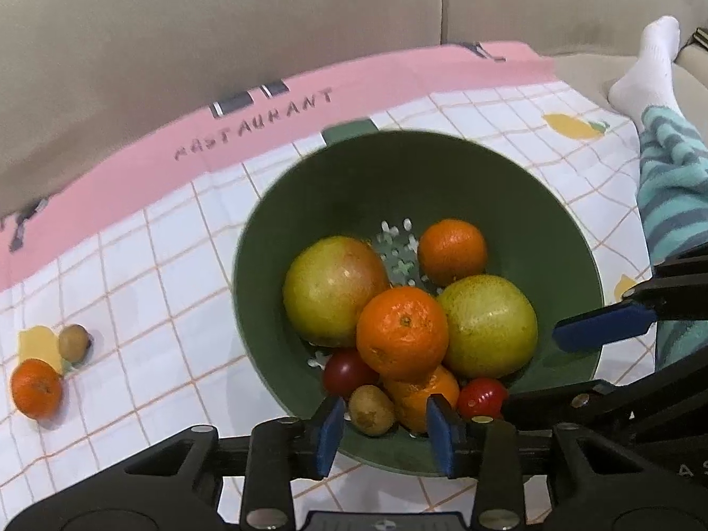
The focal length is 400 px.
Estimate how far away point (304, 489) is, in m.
0.210
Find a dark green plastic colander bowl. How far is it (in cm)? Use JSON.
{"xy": [567, 253], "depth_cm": 21.9}
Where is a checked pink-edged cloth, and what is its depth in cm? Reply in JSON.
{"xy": [133, 285], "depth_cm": 25.7}
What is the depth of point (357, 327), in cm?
19.3
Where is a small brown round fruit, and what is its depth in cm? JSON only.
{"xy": [372, 410], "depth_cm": 20.3}
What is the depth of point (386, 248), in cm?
28.2
